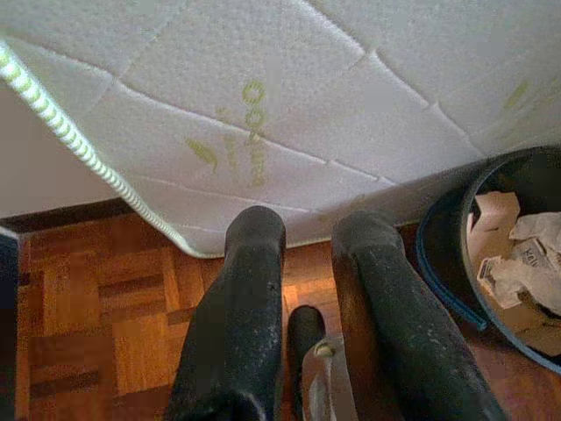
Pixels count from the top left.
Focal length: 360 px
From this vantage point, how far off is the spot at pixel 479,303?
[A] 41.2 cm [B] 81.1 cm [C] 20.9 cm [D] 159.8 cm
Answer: [A] 41.2 cm
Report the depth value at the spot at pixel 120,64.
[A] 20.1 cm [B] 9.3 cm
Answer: [A] 20.1 cm
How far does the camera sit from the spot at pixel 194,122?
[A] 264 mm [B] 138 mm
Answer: [A] 264 mm
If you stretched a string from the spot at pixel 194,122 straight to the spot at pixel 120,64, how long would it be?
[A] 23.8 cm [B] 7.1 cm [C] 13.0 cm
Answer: [B] 7.1 cm
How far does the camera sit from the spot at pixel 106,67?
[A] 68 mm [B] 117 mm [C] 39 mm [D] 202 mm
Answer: [D] 202 mm
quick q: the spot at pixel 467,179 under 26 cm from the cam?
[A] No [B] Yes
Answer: [A] No
